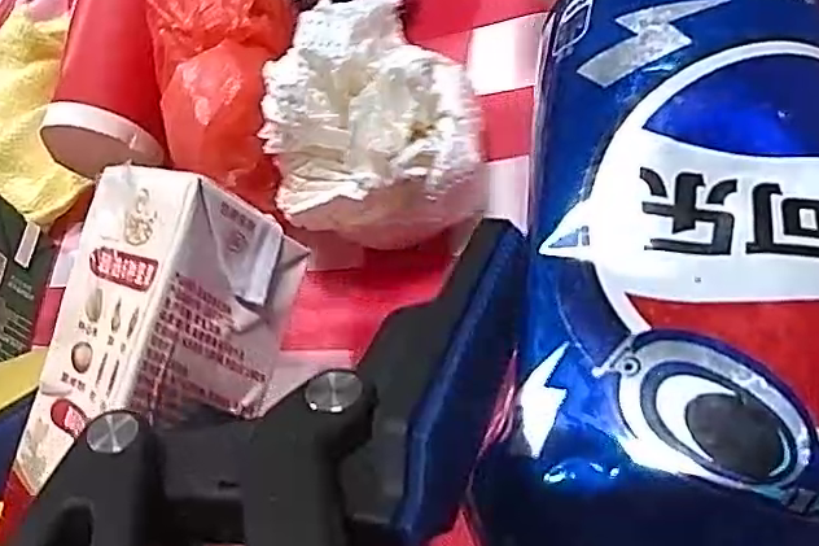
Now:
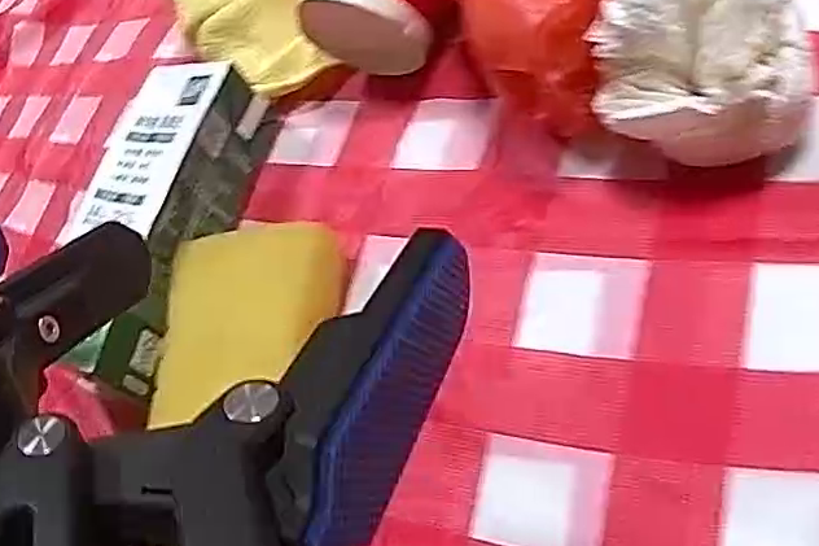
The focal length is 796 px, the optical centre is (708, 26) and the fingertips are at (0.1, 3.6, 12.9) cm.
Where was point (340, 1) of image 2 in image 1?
[69, 125]
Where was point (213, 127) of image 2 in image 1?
out of view
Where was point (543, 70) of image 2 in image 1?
[221, 173]
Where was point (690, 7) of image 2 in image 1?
[338, 92]
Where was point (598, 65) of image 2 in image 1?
[273, 161]
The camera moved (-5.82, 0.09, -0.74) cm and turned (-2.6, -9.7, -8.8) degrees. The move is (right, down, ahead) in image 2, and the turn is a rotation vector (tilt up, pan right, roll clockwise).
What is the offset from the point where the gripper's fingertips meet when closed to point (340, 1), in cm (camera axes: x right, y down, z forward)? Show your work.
Same point in image 1: (69, 125)
Lens distortion: too large to triangulate
Estimated depth: about 24.3 cm
Right of the camera: about -12.2 cm
Down from the camera: about -0.8 cm
From the fingertips = (right, down, depth) - fingertips = (-12.2, -0.8, 24.3) - (0.1, 3.6, 12.9) = (-12.3, -4.4, 11.4) cm
Is that point where the fingertips would close? no
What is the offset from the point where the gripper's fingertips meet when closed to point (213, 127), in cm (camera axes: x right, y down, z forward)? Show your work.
Same point in image 1: out of view, so can't triangulate
Estimated depth: about 24.2 cm
Right of the camera: about -17.6 cm
Down from the camera: about 3.6 cm
From the fingertips = (right, down, depth) - fingertips = (-17.6, 3.6, 24.2) - (0.1, 3.6, 12.9) = (-17.7, 0.0, 11.3) cm
Is that point where the fingertips would close? no
